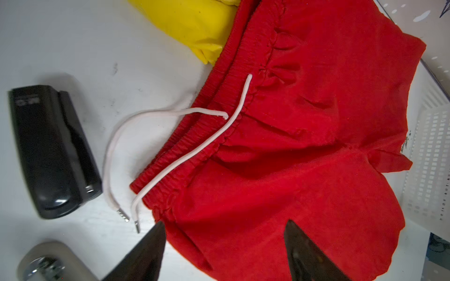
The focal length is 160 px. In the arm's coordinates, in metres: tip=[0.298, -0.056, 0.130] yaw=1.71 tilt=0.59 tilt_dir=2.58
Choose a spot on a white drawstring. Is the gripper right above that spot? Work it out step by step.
White drawstring: pixel (113, 204)
Going straight down, the gripper lands at: (189, 182)
Offset right in the picture ≈ -0.079 m
Offset up in the picture ≈ -0.020 m
Picture right, in the arm's axes = (cos(yaw), sin(yaw)) = (cos(1.71), sin(1.71)) = (-0.139, 0.990)
Picture up, in the arm's axes = (-sin(yaw), cos(yaw)) = (-0.990, -0.139)
Move = offset right * picture right + offset up * picture up = -0.079 * (-0.139, 0.990) + (-0.020) * (-0.990, -0.139) = (0.031, -0.075) m
Goal = tip + move = (0.298, -0.056) + (0.031, -0.075) = (0.329, -0.131) m
Length of the move = sqrt(0.031^2 + (-0.075)^2) = 0.081 m
Lined up (within 0.02 m)? 0.081 >= 0.02, so no
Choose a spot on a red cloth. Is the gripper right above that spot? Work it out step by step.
Red cloth: pixel (299, 159)
Going straight down, the gripper lands at: (189, 182)
Offset right in the picture ≈ 0.158 m
Offset up in the picture ≈ 0.016 m
Picture right, in the arm's axes = (cos(yaw), sin(yaw)) = (cos(1.71), sin(1.71)) = (-0.139, 0.990)
Picture up, in the arm's axes = (-sin(yaw), cos(yaw)) = (-0.990, -0.139)
Move = offset right * picture right + offset up * picture up = 0.158 * (-0.139, 0.990) + 0.016 * (-0.990, -0.139) = (-0.038, 0.154) m
Goal = tip + move = (0.298, -0.056) + (-0.038, 0.154) = (0.260, 0.098) m
Length of the move = sqrt((-0.038)^2 + 0.154^2) = 0.159 m
Lined up (within 0.02 m)? 0.159 >= 0.02, so no
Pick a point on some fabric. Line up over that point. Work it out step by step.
Fabric: pixel (197, 21)
Going straight down, the gripper lands at: (189, 182)
Offset right in the picture ≈ 0.010 m
Offset up in the picture ≈ 0.171 m
Picture right, in the arm's axes = (cos(yaw), sin(yaw)) = (cos(1.71), sin(1.71)) = (-0.139, 0.990)
Picture up, in the arm's axes = (-sin(yaw), cos(yaw)) = (-0.990, -0.139)
Move = offset right * picture right + offset up * picture up = 0.010 * (-0.139, 0.990) + 0.171 * (-0.990, -0.139) = (-0.171, -0.014) m
Goal = tip + move = (0.298, -0.056) + (-0.171, -0.014) = (0.127, -0.070) m
Length of the move = sqrt((-0.171)^2 + (-0.014)^2) = 0.172 m
Lined up before moving (within 0.02 m)? 0.172 >= 0.02, so no
